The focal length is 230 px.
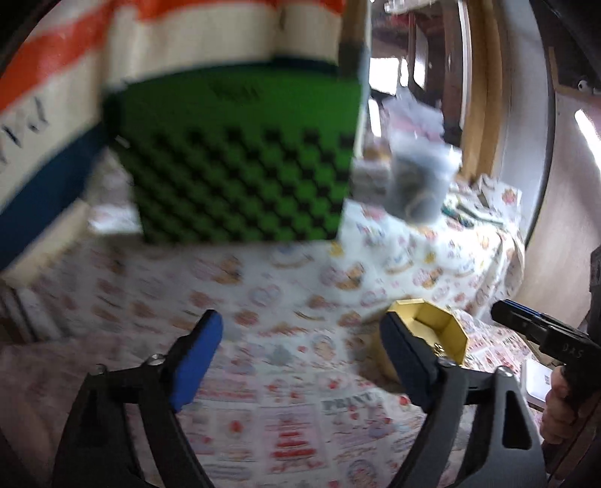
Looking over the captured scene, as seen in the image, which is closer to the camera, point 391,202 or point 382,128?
point 391,202

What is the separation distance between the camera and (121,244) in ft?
0.601

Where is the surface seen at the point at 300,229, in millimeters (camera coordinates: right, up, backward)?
(1, 17, -186)

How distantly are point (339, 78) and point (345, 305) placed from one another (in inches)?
9.92

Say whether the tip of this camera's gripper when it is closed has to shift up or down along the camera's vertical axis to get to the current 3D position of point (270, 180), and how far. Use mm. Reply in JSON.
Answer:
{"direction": "up", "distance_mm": 85}

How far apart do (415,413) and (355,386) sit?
0.078 m

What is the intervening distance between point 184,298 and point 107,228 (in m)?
0.119

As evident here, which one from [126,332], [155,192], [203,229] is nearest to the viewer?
[155,192]

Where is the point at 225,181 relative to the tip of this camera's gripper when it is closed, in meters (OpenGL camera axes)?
(-0.052, 0.084, -0.022)

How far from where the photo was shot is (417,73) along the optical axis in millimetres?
681

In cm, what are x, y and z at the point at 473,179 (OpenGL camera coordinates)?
(38.3, 15.5, -38.2)

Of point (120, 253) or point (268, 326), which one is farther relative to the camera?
point (268, 326)

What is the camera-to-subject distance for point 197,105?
0.387 ft

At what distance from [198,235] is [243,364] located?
0.152m

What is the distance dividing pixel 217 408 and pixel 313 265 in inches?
6.95

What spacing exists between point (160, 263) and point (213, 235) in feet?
0.260

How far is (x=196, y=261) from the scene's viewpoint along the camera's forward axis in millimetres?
207

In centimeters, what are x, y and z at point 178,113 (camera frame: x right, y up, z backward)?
(-8.0, 9.1, -11.8)

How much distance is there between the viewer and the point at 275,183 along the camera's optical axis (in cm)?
16.0

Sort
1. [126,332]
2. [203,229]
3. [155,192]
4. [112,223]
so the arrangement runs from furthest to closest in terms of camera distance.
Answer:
[126,332] → [112,223] → [203,229] → [155,192]

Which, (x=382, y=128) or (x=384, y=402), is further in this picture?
(x=382, y=128)

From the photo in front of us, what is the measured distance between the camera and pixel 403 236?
236mm

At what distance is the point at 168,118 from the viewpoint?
4.64 inches

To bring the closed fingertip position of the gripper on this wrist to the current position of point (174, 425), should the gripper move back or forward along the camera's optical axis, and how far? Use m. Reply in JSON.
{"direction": "back", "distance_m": 0.090}

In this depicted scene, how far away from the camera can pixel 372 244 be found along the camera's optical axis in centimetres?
23.2

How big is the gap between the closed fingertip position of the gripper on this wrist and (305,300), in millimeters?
131

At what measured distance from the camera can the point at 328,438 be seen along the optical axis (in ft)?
0.534
